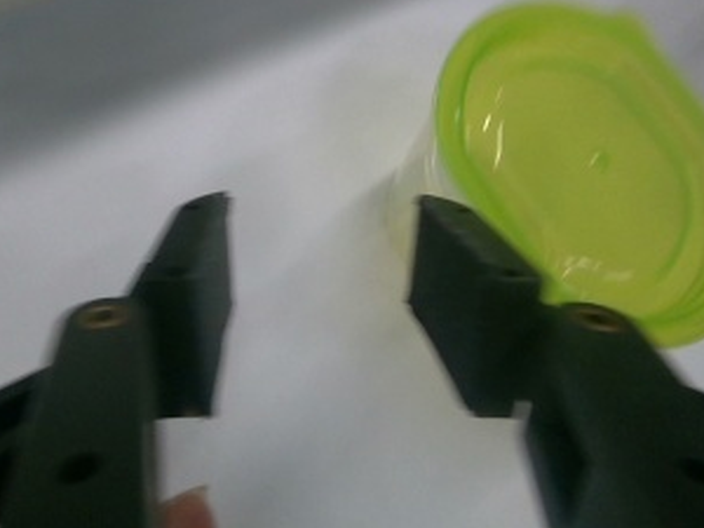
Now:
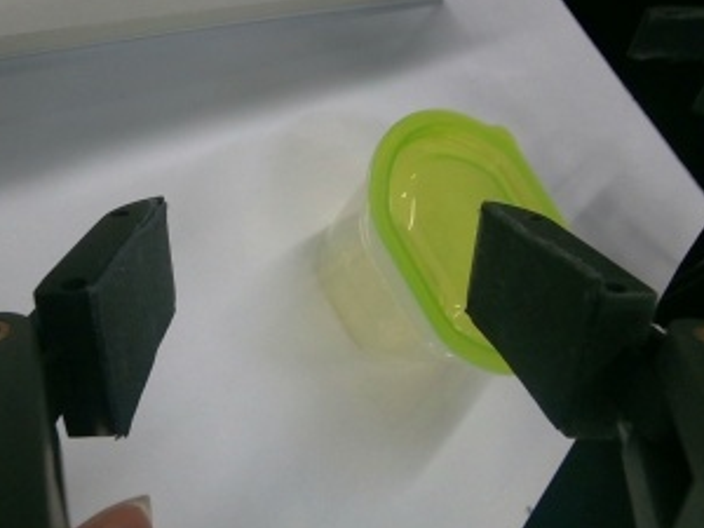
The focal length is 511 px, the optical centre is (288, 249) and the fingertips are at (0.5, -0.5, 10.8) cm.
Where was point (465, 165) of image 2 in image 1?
[571, 72]
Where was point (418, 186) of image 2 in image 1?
[506, 107]
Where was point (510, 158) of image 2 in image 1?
[638, 54]
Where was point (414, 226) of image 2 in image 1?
[502, 160]
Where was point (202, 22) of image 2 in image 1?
out of view
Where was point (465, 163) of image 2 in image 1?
[571, 68]
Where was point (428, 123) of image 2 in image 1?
[516, 19]
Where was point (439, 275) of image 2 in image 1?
[539, 219]
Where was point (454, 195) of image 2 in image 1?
[556, 116]
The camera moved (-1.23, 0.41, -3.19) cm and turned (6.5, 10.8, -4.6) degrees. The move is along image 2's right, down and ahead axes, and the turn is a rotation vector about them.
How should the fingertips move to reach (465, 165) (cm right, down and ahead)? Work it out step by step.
In image 1: (571, 72)
Lens distortion: small
With the camera's turn undone = (571, 72) rotated by (-6.5, -10.8, 4.6) degrees = (459, 163)
Shift in x = 459 - 465 = -6 px, too small to triangulate
Depth by eye ~ 20.9 cm
Right of the camera = (x - centre x) * depth / focal length = (465 - 288) * 20.9 / 511 = 7.2 cm
Down from the camera = (y - centre y) * depth / focal length = (165 - 249) * 20.9 / 511 = -3.4 cm
From the fingertips = (right, down, depth) - fingertips = (7.2, -3.4, 20.9) - (0.5, -0.5, 10.8) = (6.7, -2.9, 10.1) cm
Would the fingertips close on that exact spot? no
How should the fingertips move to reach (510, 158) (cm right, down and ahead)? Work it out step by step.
In image 1: (638, 54)
Lens distortion: small
With the camera's turn undone = (638, 54) rotated by (-6.5, -10.8, 4.6) degrees = (513, 155)
Shift in x = 513 - 510 = 3 px, too small to triangulate
Depth by eye ~ 21.8 cm
Right of the camera = (x - centre x) * depth / focal length = (510 - 288) * 21.8 / 511 = 9.5 cm
Down from the camera = (y - centre y) * depth / focal length = (158 - 249) * 21.8 / 511 = -3.9 cm
From the fingertips = (right, down, depth) - fingertips = (9.5, -3.9, 21.8) - (0.5, -0.5, 10.8) = (9.0, -3.4, 11.0) cm
Would the fingertips close on that exact spot? no
